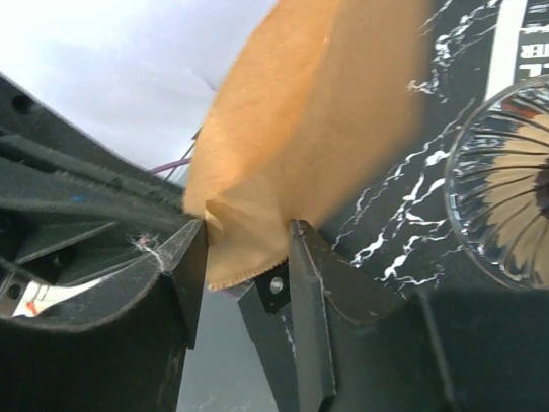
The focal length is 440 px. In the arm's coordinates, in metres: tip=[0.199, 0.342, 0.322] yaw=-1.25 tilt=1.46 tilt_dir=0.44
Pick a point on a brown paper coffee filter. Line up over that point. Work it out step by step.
Brown paper coffee filter: at (287, 182)
Going straight down, the gripper lands at: (546, 337)
Offset right in the image ≈ 0.020 m, ignoring height (the point only appears left of the landing spot because of the viewpoint)
Offset up in the image ≈ 0.010 m
Image right, in the arm's axes = (cos(yaw), sin(yaw)) = (cos(-1.25), sin(-1.25)) = (0.315, -0.949)
Image up, in the arm's axes = (-sin(yaw), cos(yaw)) = (0.949, 0.315)
Move = offset right * image right + offset up * image up = 0.020 * (0.315, -0.949) + 0.010 * (0.949, 0.315) = (0.016, -0.016) m
Goal = tip + move = (0.199, 0.342) + (0.016, -0.016) = (0.215, 0.326) m
Length of the move = sqrt(0.016^2 + (-0.016)^2) = 0.023 m
Lined up before moving (within 0.02 m)? 0.023 >= 0.02, so no
